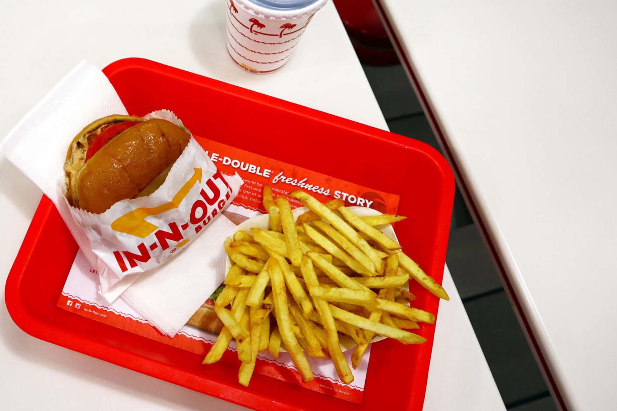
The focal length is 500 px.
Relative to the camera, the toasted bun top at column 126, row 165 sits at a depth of 39 centimetres.
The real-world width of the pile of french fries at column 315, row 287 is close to 17 centimetres.
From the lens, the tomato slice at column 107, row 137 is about 42 centimetres away.
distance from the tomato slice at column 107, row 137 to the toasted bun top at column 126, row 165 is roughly 5 centimetres
